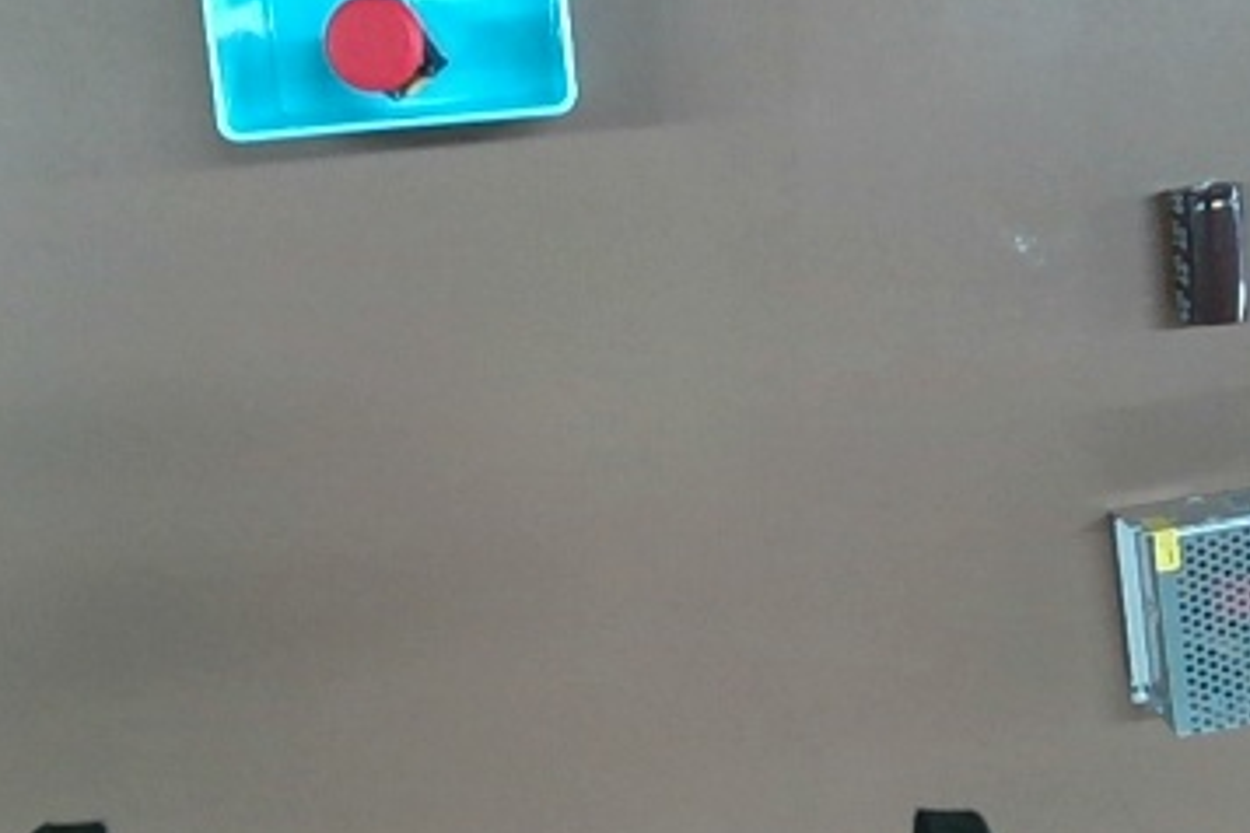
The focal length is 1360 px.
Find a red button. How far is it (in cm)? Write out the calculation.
Position in the image: (372, 40)
Endpoints: (327, 43), (428, 43)
Apparent size = 428 - 327 = 101 px
Actual size ≈ 3.9 cm
Depth = focal length × actual size / apparent size = 1360 × 3.9 / 101 = 52.5 cm
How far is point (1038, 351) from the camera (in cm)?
62.4
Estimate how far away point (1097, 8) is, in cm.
60.1
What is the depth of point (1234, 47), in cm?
60.3
